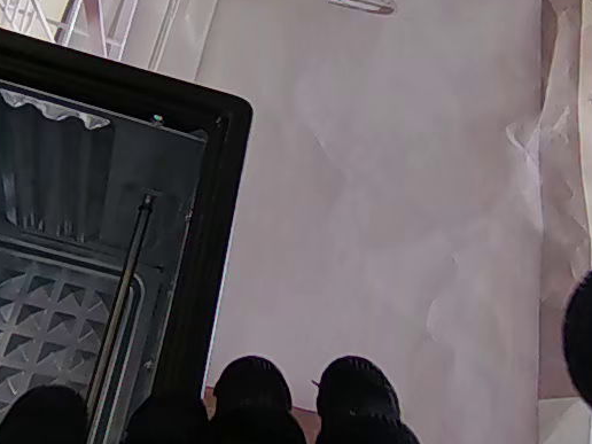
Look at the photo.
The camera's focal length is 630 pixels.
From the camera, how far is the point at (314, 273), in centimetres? 66.8 cm, roughly.
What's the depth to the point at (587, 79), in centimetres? Its depth is about 84.4 cm.
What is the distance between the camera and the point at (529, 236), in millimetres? It's 751 mm away.
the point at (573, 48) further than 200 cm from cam no
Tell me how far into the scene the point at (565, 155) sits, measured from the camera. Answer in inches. 31.3 in or so.
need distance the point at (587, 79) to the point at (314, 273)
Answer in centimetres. I get 47.8 cm.
